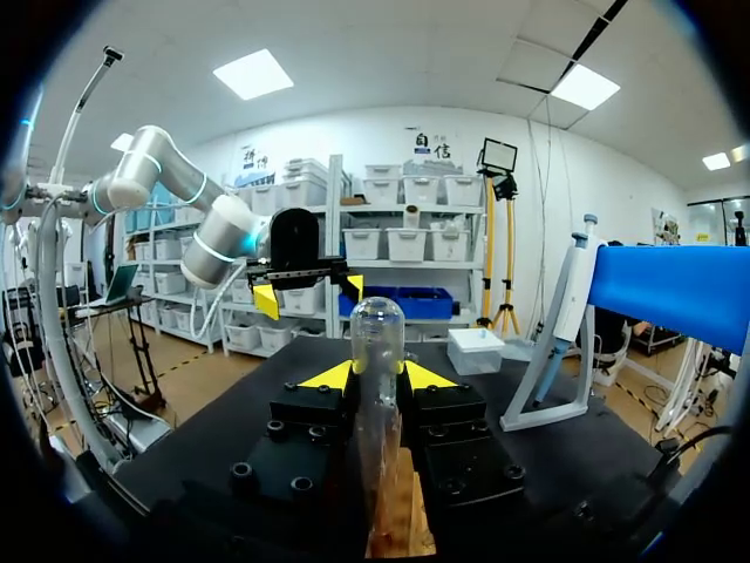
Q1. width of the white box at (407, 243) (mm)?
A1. 258

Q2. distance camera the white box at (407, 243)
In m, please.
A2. 1.723

